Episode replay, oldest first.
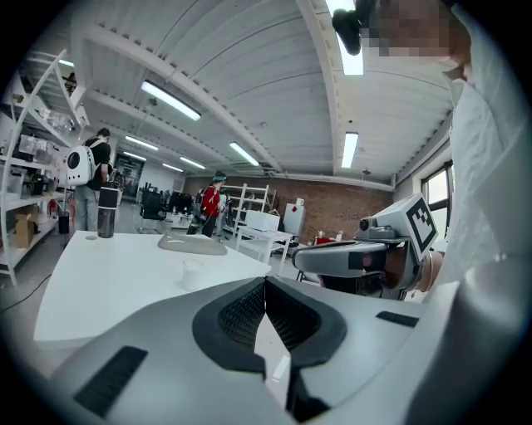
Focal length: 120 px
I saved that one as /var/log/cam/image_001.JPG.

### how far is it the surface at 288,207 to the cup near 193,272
About 3.65 m apart.

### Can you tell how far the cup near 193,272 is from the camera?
It's roughly 0.31 m from the lens.

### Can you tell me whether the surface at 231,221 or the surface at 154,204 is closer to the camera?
The surface at 154,204.

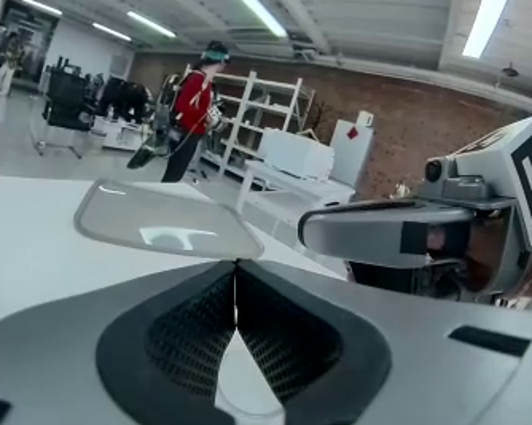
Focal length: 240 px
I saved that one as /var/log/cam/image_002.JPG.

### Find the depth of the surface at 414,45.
The surface at 414,45 sits about 2.72 m away.

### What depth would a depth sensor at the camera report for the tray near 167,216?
Around 0.51 m.

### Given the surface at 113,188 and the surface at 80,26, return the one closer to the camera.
The closer one is the surface at 113,188.

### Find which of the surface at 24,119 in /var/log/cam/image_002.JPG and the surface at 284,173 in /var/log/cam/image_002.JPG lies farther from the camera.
That would be the surface at 24,119 in /var/log/cam/image_002.JPG.

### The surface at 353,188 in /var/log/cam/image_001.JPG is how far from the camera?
Looks like 3.51 m.

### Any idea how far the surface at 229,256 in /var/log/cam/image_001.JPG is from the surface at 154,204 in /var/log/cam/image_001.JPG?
Close to 3.18 m.

